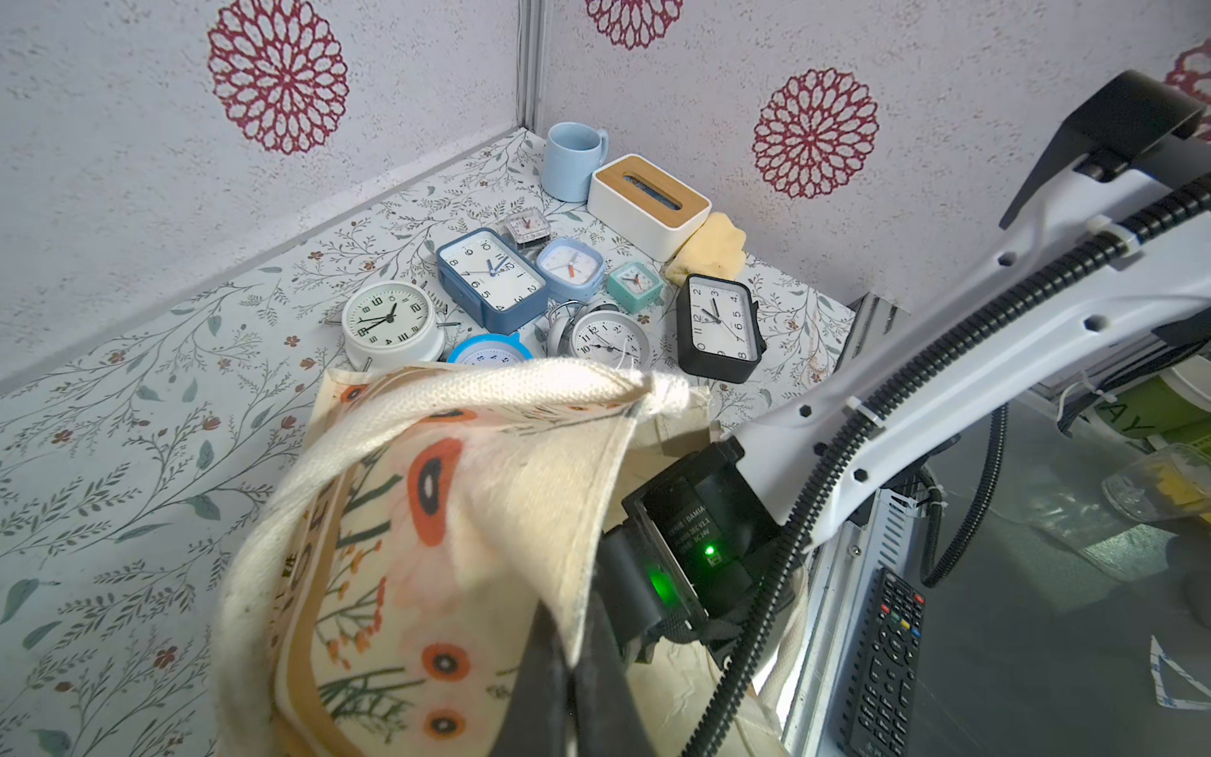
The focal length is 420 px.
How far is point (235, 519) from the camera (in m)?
0.390
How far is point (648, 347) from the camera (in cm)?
51.6
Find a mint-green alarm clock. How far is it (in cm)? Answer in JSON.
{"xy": [632, 285], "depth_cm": 60.8}
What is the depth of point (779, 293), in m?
0.670
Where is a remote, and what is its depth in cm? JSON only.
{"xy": [885, 684], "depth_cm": 37.4}
